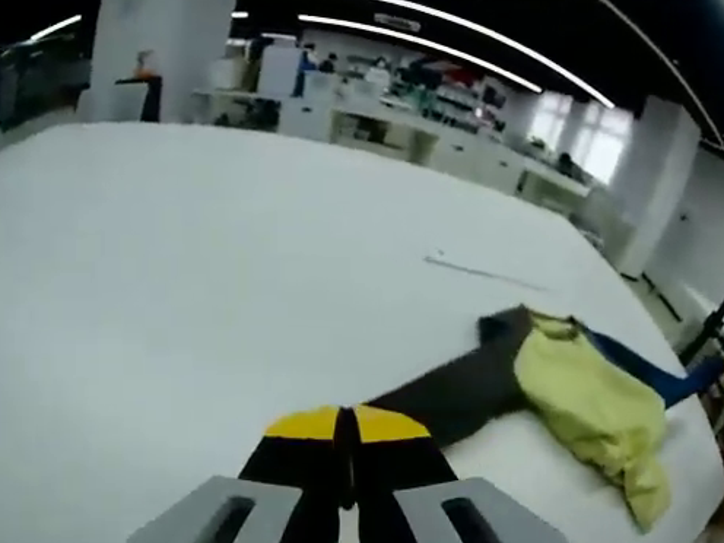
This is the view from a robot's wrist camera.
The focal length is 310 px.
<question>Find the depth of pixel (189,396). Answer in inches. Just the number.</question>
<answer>8.3</answer>
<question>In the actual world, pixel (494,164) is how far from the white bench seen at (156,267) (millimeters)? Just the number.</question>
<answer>2438</answer>
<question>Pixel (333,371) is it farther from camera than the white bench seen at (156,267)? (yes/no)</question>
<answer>no</answer>
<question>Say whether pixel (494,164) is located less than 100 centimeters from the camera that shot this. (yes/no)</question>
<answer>no</answer>
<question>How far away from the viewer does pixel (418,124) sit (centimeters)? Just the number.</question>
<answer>221.8</answer>
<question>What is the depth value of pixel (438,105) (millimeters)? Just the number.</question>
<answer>5026</answer>
